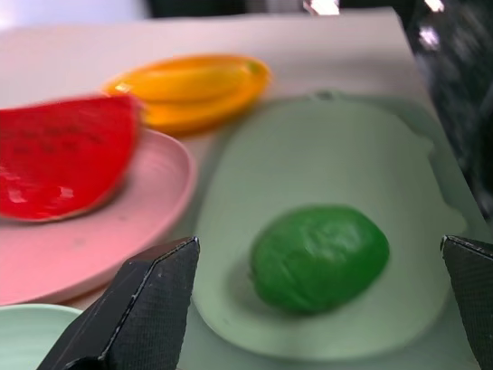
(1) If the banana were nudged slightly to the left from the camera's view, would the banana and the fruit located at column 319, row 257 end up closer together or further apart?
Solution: further apart
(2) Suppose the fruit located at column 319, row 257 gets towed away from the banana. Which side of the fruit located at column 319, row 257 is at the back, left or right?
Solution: left
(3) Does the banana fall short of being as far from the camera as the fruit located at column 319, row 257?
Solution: no
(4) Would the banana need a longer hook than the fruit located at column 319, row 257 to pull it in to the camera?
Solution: yes
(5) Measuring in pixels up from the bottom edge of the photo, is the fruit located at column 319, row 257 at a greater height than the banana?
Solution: no
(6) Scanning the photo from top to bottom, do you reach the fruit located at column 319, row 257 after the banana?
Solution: yes
